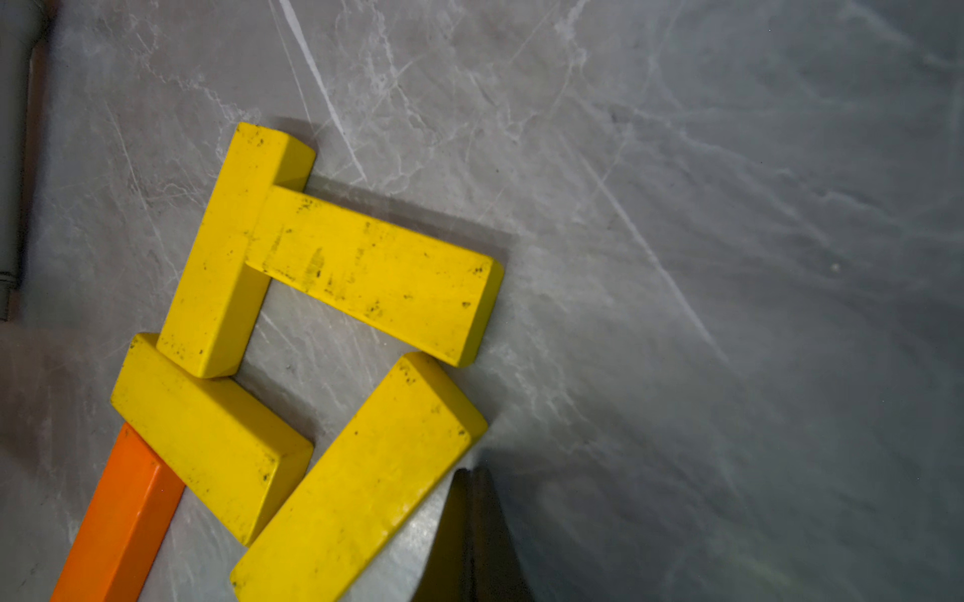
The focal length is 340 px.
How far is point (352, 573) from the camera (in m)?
0.095
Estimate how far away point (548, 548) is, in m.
0.091
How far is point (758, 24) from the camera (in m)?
0.091
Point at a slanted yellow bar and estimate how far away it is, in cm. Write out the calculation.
Position in the image: (416, 425)
Opposite edges: (317, 464), (397, 529)
Size in pixels = √((397 - 317)² + (529 - 464)²) = 103 px
Physical size ≈ 3.0 cm
Distance = focal length × physical size / size in pixels = 340 × 3.0 / 103 = 9.9 cm
